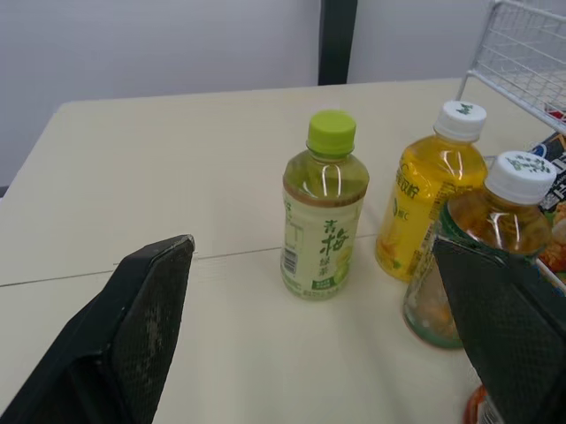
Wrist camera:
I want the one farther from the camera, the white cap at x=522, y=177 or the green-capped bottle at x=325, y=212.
the green-capped bottle
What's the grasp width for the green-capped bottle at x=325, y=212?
2.2 inches
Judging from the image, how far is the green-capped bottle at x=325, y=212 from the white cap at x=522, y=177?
4.4 inches
